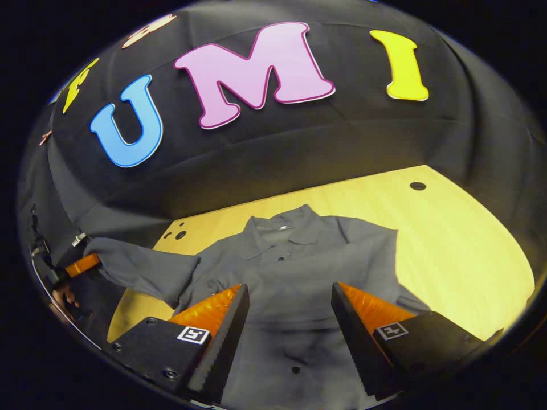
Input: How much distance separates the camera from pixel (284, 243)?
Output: 17 inches
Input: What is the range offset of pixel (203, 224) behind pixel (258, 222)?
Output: 6 inches
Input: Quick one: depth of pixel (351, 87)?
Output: 13 inches
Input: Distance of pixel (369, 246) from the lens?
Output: 12 inches
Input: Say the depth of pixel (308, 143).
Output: 19 inches
